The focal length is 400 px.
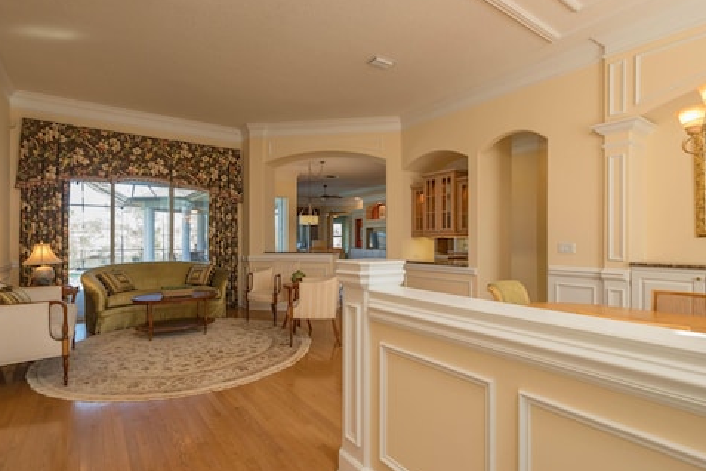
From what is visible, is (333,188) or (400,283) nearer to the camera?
(400,283)

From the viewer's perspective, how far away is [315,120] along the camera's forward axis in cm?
642

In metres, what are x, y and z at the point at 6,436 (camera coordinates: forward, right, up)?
(2.37, -2.15, -1.24)

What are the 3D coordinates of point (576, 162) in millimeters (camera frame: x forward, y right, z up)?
(4076, 2241, 735)

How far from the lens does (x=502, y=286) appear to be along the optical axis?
3016 millimetres

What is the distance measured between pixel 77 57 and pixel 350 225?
1247 cm

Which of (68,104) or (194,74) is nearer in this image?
(194,74)

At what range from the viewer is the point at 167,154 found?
20.4 feet

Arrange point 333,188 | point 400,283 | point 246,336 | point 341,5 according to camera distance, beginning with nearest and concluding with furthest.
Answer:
point 400,283 < point 341,5 < point 246,336 < point 333,188

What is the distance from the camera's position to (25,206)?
5.05 meters

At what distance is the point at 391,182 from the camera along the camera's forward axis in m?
6.34

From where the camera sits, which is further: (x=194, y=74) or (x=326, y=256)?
(x=326, y=256)

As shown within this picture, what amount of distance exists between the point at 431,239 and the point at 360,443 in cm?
517

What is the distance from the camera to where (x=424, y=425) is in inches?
63.3

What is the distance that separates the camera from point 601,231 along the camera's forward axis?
3.89 metres

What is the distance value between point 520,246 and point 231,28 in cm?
465

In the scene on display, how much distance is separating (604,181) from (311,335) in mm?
3584

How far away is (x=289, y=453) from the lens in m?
2.26

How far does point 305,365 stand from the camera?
382cm

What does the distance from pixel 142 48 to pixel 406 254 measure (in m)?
4.44

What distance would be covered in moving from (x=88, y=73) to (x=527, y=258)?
20.0ft

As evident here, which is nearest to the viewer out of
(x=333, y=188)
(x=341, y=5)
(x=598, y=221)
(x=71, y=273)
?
(x=341, y=5)

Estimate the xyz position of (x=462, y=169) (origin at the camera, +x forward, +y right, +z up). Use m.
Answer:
(6.00, 1.63, 0.98)
